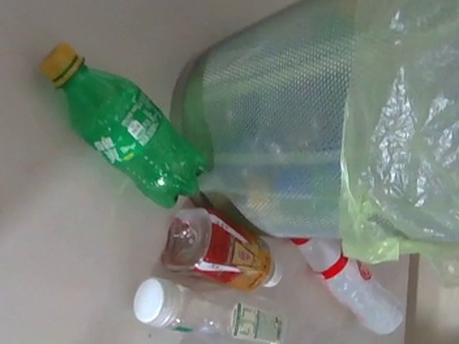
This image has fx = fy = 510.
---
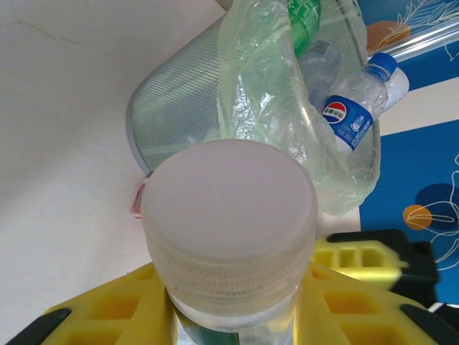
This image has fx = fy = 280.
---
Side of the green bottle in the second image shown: right.
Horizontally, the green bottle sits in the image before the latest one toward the left.
